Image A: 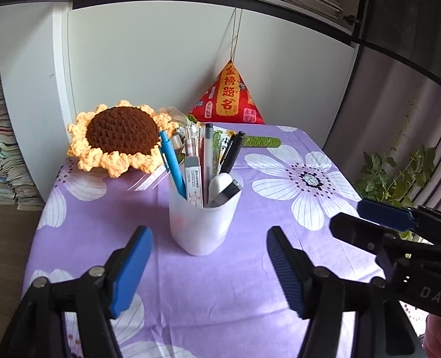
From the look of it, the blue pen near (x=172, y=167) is 20 centimetres from the camera.
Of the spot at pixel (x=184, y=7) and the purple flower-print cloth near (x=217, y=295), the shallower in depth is the purple flower-print cloth near (x=217, y=295).
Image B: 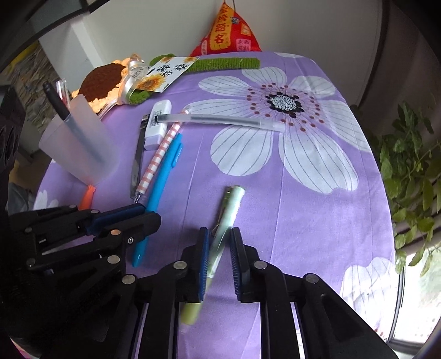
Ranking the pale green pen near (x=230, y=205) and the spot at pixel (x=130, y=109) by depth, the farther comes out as the spot at pixel (x=130, y=109).
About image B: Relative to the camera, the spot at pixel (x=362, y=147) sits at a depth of 14 centimetres.
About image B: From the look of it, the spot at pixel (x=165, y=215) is 14 centimetres from the camera.
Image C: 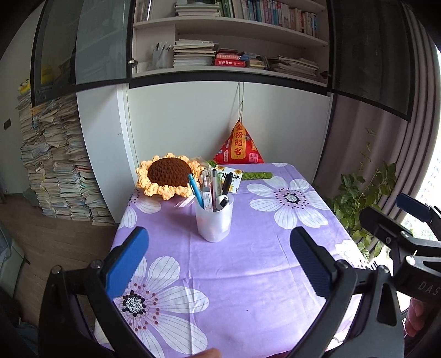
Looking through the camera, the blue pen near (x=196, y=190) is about 32 centimetres away.
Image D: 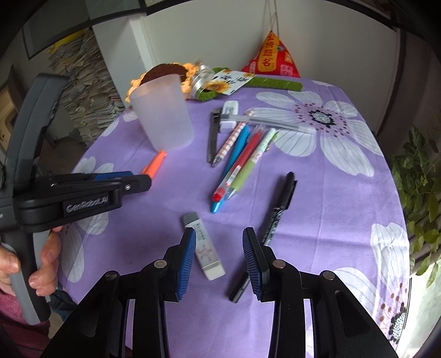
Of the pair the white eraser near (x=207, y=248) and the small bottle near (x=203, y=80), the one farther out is the small bottle.
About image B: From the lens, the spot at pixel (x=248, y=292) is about 7 centimetres away.
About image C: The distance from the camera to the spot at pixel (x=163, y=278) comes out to 26 centimetres.
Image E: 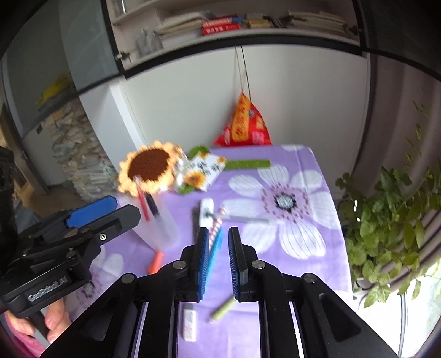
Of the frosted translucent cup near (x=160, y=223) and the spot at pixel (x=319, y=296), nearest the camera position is the spot at pixel (x=319, y=296).
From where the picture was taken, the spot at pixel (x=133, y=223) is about 12 centimetres away.
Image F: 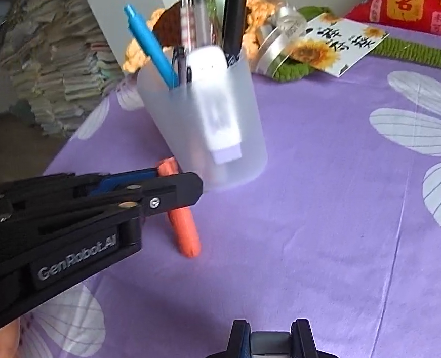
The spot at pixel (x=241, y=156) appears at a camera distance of 21 centimetres.
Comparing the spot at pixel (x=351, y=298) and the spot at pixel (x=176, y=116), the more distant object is the spot at pixel (x=176, y=116).
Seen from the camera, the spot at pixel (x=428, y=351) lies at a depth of 12 centimetres.
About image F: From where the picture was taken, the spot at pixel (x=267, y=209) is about 21 centimetres away.
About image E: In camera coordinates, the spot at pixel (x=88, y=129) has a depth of 76 centimetres.
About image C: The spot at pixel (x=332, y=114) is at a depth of 79 centimetres.
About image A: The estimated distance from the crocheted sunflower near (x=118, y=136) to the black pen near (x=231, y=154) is 19 centimetres.
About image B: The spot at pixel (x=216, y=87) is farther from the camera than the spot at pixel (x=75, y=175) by 7 centimetres.
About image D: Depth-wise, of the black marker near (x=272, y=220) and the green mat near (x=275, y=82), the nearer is the black marker.
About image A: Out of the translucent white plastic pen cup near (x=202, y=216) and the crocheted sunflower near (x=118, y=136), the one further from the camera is the crocheted sunflower.
